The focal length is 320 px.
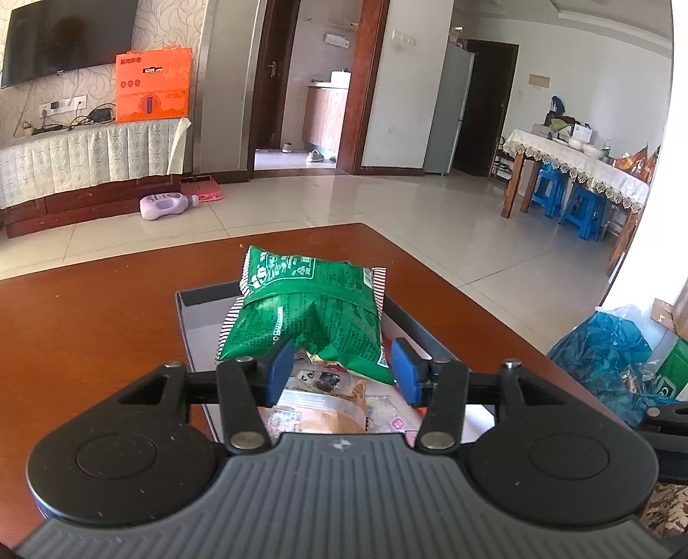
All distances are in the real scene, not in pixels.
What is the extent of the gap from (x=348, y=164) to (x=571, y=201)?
2391 mm

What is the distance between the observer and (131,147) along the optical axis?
4.080ft

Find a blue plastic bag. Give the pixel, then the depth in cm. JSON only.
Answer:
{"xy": [610, 357], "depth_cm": 58.3}

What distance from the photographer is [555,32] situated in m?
2.616

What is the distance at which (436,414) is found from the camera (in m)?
0.069

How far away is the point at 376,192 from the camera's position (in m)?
2.290

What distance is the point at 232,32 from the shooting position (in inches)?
59.06

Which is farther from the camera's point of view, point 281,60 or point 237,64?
point 281,60

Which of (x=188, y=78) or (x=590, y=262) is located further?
(x=590, y=262)

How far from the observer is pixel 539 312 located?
1.200 meters

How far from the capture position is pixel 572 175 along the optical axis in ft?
5.858

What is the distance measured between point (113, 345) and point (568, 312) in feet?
5.356

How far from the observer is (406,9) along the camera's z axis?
203.5cm

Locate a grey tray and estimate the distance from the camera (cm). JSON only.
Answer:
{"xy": [196, 316], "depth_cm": 22.7}

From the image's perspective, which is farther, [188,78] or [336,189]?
[336,189]

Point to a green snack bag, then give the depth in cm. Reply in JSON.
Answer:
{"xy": [305, 313], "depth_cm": 19.2}

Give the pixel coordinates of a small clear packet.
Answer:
(320,380)

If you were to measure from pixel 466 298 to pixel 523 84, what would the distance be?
14.924 ft

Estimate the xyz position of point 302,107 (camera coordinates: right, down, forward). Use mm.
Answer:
(-476, -1848, 3329)

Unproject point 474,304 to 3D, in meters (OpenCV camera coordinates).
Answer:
(0.153, 0.042, 0.353)

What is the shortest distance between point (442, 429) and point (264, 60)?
226.4 cm
